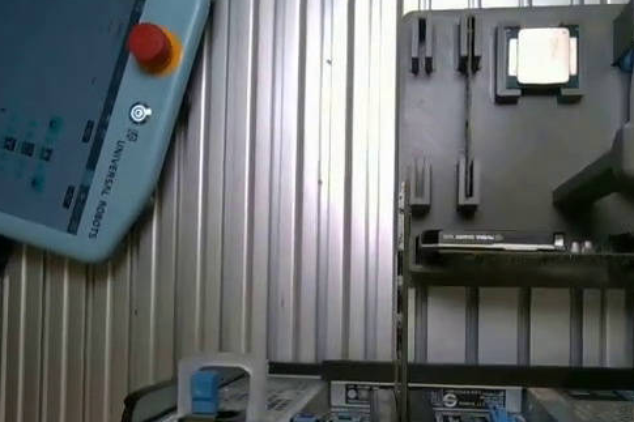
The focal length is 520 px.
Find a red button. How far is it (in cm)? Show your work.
Position in the image: (148, 43)
Edges: (135, 58), (166, 34)
Size in the image = √((166 − 135)² + (58 − 34)²) = 39 px
True size ≈ 2.9 cm
Depth = focal length × true size ÷ size in the image = 520 × 2.9 ÷ 39 = 38.7 cm
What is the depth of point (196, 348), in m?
0.422
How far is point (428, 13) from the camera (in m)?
0.402
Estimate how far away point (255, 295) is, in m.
0.419
